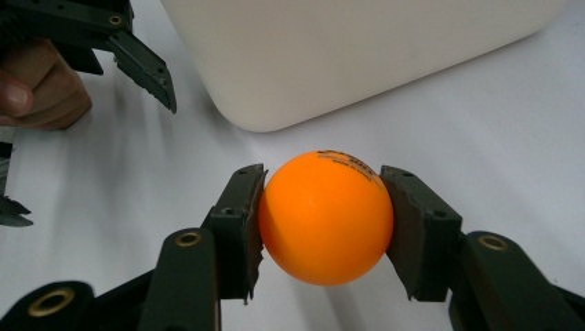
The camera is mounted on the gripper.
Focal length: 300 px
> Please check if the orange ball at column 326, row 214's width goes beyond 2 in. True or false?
false
